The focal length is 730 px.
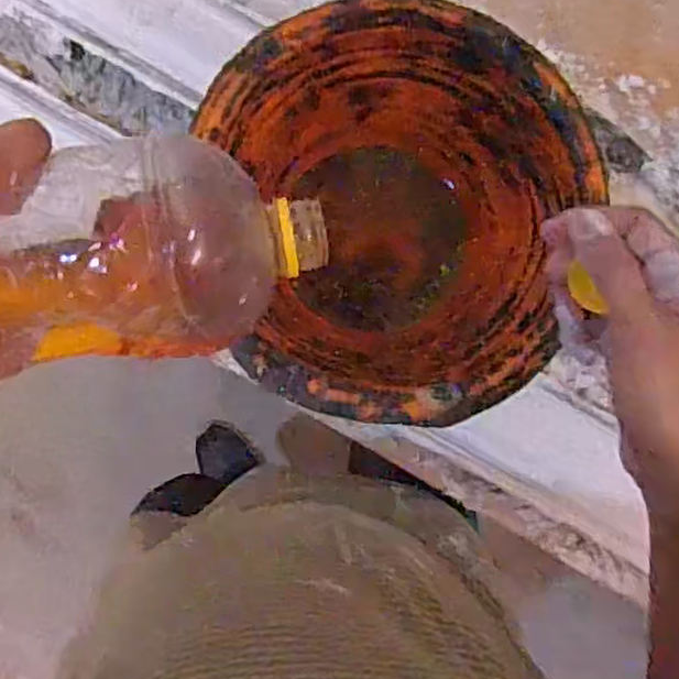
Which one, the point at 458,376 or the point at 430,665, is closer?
the point at 430,665

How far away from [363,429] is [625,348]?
1.199 feet

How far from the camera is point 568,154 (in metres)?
0.450

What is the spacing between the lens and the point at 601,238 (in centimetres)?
33.2

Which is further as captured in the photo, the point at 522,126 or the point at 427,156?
the point at 427,156

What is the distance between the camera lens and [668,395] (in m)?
0.322

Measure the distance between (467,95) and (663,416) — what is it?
258 mm

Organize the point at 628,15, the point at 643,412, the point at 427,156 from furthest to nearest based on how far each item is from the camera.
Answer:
1. the point at 628,15
2. the point at 427,156
3. the point at 643,412

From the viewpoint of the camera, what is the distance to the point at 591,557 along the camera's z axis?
657 mm

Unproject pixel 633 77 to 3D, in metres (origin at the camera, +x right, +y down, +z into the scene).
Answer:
(0.274, -0.244, 0.655)

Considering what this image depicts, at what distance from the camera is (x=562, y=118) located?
444 millimetres

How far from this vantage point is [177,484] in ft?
3.049

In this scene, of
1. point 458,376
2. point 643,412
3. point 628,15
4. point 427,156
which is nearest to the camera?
point 643,412

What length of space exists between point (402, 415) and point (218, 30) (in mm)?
365

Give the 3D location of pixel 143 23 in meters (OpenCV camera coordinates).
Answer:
(-0.160, -0.259, 0.581)

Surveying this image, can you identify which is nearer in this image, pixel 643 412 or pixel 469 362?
pixel 643 412

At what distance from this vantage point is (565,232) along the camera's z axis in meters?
0.348

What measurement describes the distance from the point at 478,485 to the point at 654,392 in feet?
1.130

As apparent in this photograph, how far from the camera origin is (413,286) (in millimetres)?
591

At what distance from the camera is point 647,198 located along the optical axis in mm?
657

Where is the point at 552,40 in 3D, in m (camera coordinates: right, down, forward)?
(0.197, -0.276, 0.648)

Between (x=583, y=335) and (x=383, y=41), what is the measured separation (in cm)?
22.9

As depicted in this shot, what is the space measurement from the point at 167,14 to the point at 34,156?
0.363m
